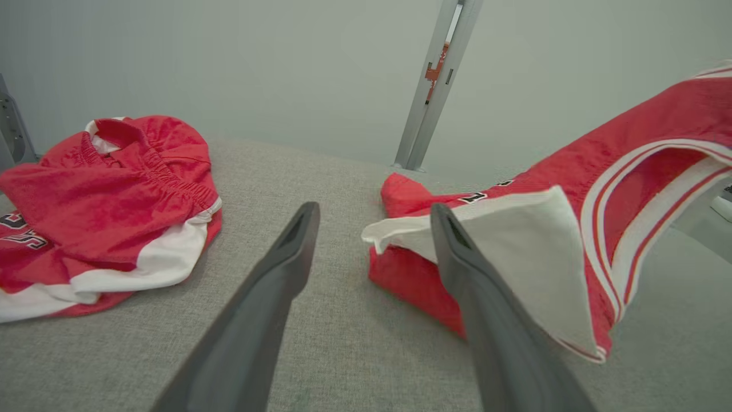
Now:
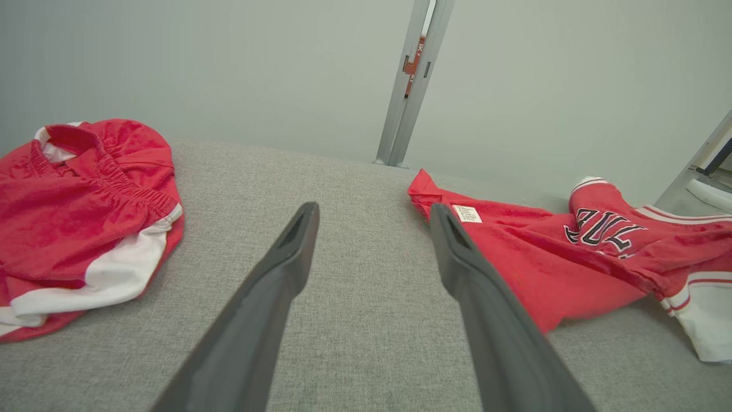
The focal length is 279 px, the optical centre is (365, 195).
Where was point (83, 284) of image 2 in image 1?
[134, 267]
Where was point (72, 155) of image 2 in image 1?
[116, 148]
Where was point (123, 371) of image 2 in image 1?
[170, 348]
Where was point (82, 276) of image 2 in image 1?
[135, 259]
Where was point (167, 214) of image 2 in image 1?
[209, 207]
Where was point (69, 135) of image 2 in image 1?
[115, 128]
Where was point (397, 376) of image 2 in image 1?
[422, 370]
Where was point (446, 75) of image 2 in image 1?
[468, 83]
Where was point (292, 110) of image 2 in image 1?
[315, 112]
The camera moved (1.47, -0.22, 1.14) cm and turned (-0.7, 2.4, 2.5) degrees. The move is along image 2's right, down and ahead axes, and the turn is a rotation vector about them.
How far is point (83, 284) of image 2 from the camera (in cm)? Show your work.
In image 1: (134, 267)
Lens distortion: too large to triangulate
Depth ≈ 16.4 cm
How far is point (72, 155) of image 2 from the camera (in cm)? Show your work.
In image 1: (116, 148)
Lens distortion: too large to triangulate
Depth ≈ 27.2 cm
